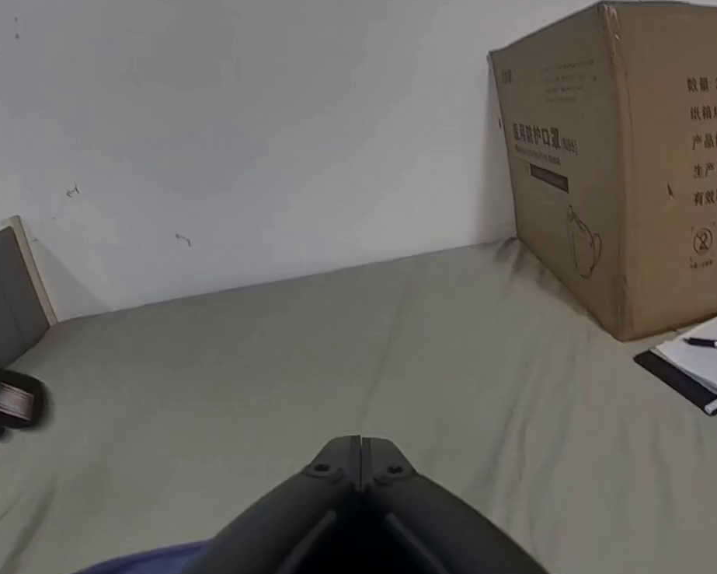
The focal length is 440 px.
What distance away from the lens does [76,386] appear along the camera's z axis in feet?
2.669

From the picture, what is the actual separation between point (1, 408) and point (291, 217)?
100.9cm

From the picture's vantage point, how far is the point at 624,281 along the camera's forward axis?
584 millimetres

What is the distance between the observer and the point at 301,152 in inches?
43.81

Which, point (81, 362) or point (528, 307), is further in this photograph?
point (81, 362)

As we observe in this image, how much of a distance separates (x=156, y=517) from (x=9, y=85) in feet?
4.514

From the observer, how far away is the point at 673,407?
17.75 inches

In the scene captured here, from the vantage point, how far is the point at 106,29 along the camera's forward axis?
38.41 inches

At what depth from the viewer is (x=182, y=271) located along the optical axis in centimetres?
123.8

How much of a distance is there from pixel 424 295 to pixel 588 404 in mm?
468

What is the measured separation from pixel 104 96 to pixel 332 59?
66.4 cm

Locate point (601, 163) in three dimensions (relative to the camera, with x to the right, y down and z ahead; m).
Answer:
(0.365, -0.179, 0.580)

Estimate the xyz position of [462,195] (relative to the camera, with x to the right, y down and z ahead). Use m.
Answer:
(0.280, -0.243, 1.146)

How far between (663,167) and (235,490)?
0.708 meters

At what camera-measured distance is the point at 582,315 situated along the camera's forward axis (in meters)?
0.709

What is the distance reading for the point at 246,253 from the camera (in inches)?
47.90

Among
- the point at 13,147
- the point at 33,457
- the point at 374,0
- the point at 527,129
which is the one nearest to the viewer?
the point at 33,457

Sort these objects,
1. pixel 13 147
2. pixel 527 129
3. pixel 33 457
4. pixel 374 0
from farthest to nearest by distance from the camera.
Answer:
pixel 13 147 > pixel 374 0 > pixel 527 129 > pixel 33 457

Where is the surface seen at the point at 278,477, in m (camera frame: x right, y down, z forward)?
(-0.097, 0.235, 0.506)

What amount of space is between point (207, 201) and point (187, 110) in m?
0.258

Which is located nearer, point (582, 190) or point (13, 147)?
point (582, 190)

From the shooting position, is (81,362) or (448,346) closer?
(448,346)

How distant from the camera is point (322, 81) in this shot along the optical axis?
41.04 inches
